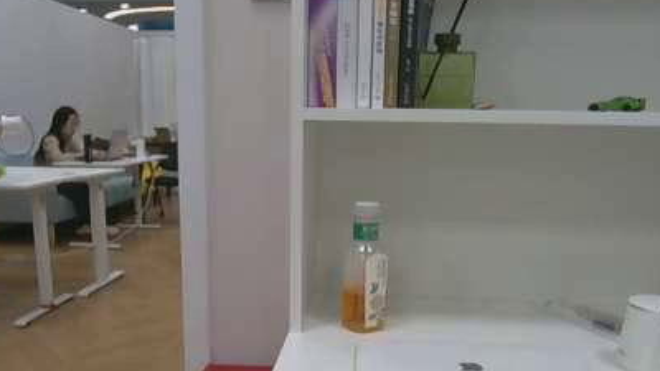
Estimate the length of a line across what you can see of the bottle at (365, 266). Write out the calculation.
True size ≈ 6.4 cm
Opposite edges: (345, 265), (386, 268)
Size in pixels = √((386 − 345)² + (268 − 265)²) = 41 px
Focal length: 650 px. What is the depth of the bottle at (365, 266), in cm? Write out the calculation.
Depth = focal length × true size / size in pixels = 650 × 6.4 / 41 = 101.5 cm
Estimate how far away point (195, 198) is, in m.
1.242
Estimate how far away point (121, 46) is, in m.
6.635
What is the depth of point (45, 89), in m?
6.130
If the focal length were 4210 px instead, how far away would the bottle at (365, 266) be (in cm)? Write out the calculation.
Depth = focal length × true size / size in pixels = 4210 × 6.4 / 41 = 657.2 cm
